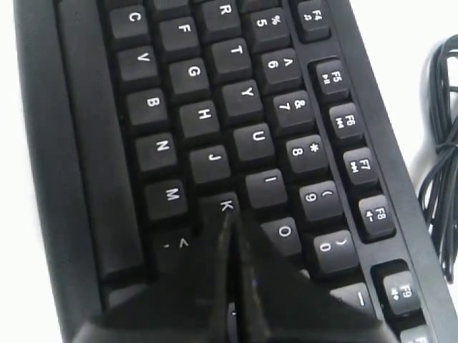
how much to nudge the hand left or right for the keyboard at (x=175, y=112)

left: 2.2 cm

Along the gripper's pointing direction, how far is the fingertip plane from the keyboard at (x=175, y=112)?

3.7 cm

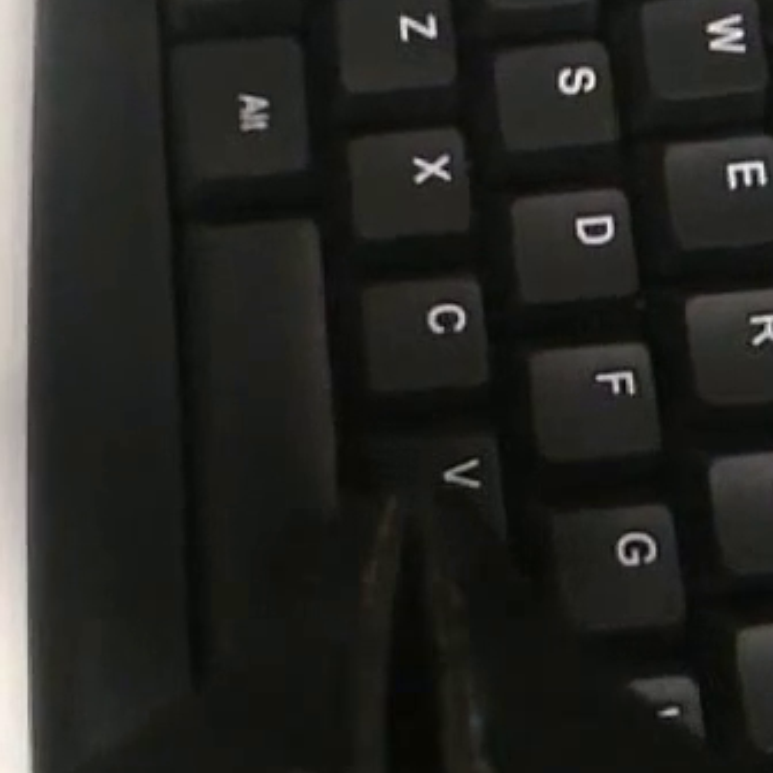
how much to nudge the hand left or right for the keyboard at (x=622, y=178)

right: 2.7 cm

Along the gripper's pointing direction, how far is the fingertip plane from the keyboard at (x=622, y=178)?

3.5 cm

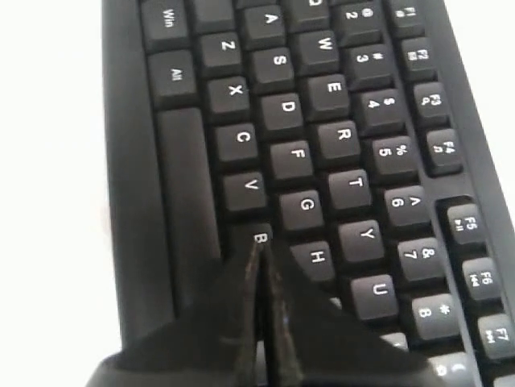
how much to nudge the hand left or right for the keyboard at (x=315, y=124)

right: 2.1 cm

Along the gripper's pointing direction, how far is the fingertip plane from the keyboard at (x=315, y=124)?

4.5 cm

